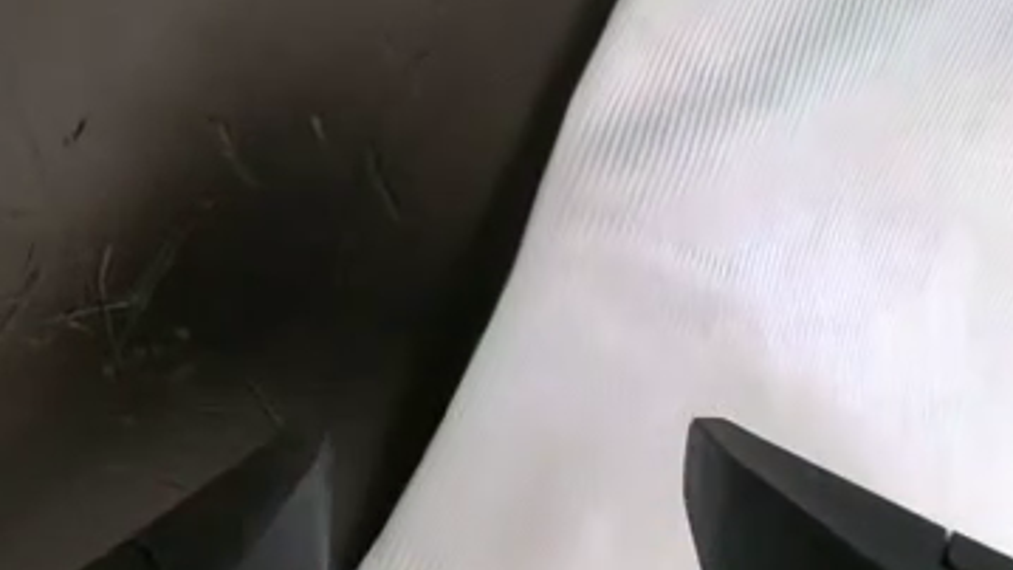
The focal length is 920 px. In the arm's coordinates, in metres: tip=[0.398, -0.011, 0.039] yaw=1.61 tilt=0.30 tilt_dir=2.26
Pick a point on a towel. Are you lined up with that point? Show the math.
Towel: at (926, 218)
Spot straight below the gripper: (432, 383)
Error right in the picture ≈ 0.090 m
Error up in the picture ≈ 0.025 m
Picture right, in the arm's axes = (cos(yaw), sin(yaw)) = (cos(1.61), sin(1.61)) = (-0.039, 0.999)
Picture up, in the arm's axes = (-sin(yaw), cos(yaw)) = (-0.999, -0.039)
Move = error right · picture right + error up · picture up = 0.090 · (-0.039, 0.999) + 0.025 · (-0.999, -0.039) = (-0.028, 0.089) m
Target = tip + move = (0.398, -0.011) + (-0.028, 0.089) = (0.370, 0.078) m
Distance to move = √((-0.028)² + 0.089²) = 0.093 m
Lined up (within 0.02 m)? 0.093 ≥ 0.02, so no
